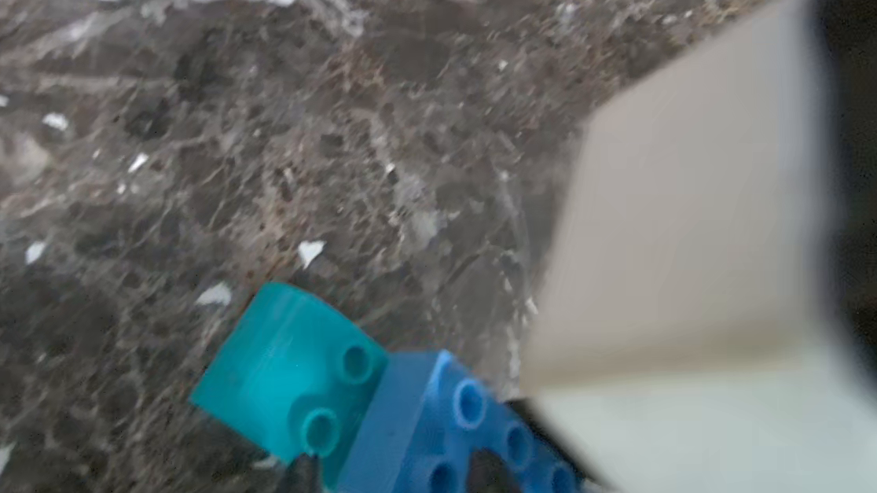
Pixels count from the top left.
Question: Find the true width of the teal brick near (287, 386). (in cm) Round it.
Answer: 4

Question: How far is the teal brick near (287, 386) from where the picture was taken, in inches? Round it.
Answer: 5

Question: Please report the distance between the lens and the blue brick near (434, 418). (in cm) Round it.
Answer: 11

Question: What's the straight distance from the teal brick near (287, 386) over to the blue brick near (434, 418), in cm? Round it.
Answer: 3

